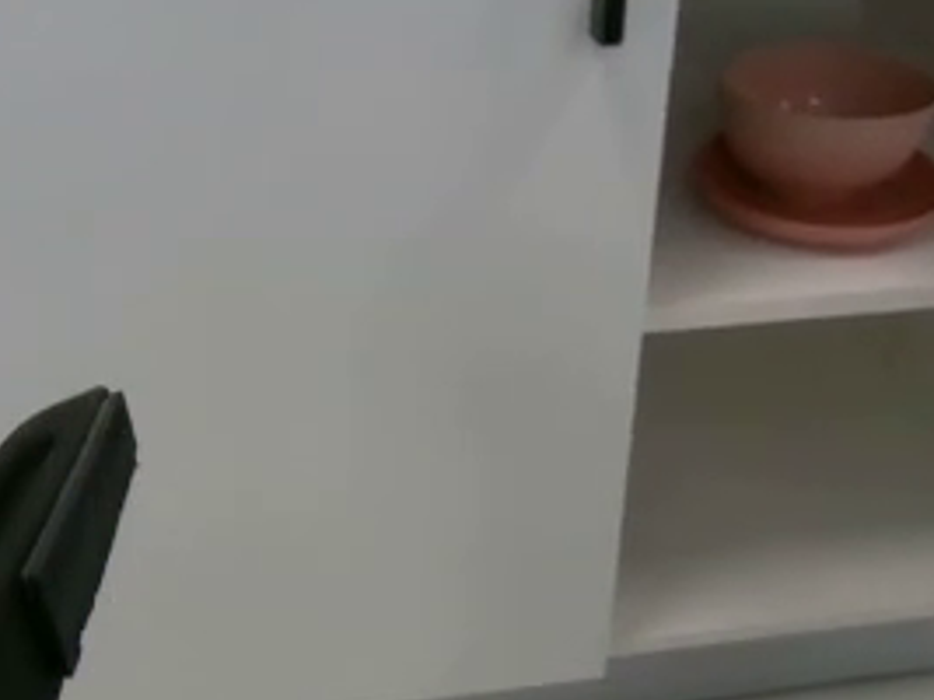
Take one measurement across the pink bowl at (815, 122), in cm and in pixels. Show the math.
Real span ≈ 12.6 cm
Endpoints: (725, 122), (932, 122)
Span in the image = 932 - 725 = 207 px
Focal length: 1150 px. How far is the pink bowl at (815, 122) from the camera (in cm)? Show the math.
Depth = focal length * real span / span in the image = 1150 * 12.6 / 207 = 70.0 cm
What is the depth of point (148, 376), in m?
0.611
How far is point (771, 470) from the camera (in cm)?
95.8
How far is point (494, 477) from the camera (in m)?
0.692
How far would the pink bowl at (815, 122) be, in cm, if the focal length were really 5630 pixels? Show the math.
Depth = focal length * real span / span in the image = 5630 * 12.6 / 207 = 342.7 cm
